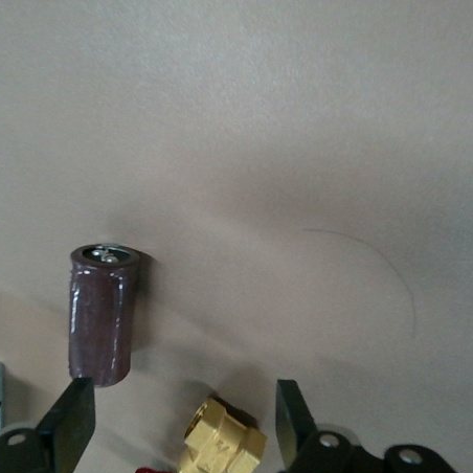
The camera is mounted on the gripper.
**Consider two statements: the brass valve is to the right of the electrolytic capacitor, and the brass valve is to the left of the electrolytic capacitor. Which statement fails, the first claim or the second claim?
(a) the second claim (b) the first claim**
a

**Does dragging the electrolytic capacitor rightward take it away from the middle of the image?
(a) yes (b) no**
b

